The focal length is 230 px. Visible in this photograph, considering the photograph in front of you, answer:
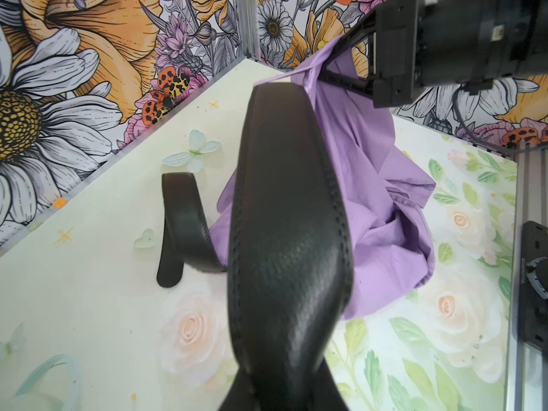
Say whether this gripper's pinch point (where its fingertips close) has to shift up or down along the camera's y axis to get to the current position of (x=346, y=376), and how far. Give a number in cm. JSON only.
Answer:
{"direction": "down", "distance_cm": 15.9}

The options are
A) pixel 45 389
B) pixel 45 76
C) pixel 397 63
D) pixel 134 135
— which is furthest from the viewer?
pixel 134 135

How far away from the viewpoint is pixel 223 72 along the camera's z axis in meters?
0.658

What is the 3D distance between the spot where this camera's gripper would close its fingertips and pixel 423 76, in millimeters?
198

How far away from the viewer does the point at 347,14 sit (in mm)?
513

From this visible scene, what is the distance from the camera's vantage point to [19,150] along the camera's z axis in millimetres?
376

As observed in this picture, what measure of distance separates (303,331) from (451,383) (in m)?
0.375

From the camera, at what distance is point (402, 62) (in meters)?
0.155

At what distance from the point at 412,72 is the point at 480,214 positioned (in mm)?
394

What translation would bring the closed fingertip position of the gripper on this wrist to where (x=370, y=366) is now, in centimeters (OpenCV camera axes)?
(12.2, 15.1, 20.7)

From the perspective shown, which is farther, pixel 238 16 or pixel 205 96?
pixel 238 16

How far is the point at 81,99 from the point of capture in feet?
1.359

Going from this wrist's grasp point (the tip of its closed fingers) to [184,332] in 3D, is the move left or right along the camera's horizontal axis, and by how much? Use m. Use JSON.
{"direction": "left", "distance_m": 0.129}

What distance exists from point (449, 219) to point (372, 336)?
0.815ft

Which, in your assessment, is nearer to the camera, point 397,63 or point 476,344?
point 397,63

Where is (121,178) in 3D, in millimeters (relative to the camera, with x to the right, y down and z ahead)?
(-296, -49, 464)

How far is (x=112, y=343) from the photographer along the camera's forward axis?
0.329m

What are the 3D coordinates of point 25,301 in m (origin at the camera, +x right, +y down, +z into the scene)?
(-0.361, 0.131, 0.358)

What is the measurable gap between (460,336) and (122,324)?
47.5cm

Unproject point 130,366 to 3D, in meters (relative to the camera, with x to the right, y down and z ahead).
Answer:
(-0.185, 0.196, 0.315)

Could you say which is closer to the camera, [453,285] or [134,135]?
[453,285]

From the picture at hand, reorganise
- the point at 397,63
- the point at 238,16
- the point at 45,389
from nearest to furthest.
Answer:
the point at 397,63 < the point at 45,389 < the point at 238,16

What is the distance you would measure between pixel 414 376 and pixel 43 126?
0.651m

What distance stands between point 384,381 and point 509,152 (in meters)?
0.530

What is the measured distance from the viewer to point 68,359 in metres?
0.321

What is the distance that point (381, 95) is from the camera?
0.570 feet

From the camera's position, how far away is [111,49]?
0.418 m
